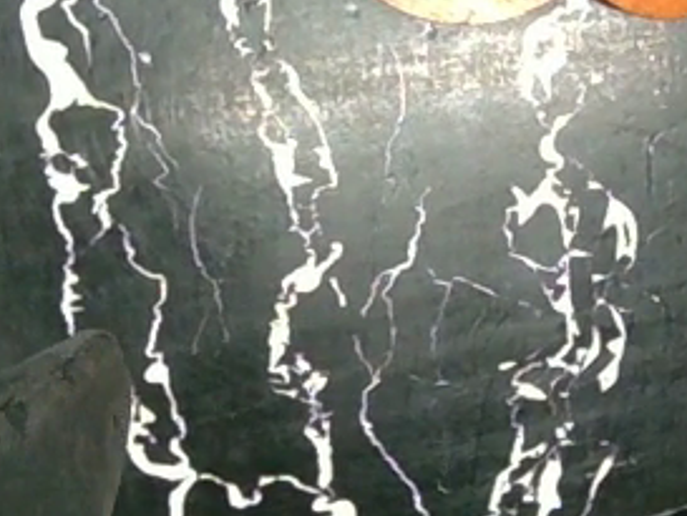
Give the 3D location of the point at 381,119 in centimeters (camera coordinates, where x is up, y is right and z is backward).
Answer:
(4.4, 1.3, -34.7)

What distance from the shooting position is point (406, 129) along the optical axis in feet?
1.149

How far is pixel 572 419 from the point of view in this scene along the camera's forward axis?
0.416m

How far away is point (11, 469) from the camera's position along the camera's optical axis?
0.116 m

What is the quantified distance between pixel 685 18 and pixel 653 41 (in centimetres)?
1.4

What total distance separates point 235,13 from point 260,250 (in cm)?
7.6

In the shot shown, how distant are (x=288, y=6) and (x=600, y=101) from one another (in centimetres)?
11.4

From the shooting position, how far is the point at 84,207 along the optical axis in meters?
0.333

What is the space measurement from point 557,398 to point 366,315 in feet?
0.291

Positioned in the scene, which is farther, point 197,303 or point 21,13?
point 197,303

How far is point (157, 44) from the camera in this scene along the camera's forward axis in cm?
32.0

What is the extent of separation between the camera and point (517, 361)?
398mm

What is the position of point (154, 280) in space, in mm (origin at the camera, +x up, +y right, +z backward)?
(-7, -58, -348)

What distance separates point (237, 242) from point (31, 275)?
0.203 feet

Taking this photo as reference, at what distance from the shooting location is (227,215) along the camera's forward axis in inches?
13.62

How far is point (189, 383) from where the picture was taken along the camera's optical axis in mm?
365

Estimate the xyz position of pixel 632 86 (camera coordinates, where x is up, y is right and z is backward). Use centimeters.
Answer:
(5.9, 10.1, -36.7)

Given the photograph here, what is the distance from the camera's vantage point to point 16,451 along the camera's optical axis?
0.383ft

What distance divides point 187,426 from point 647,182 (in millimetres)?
181
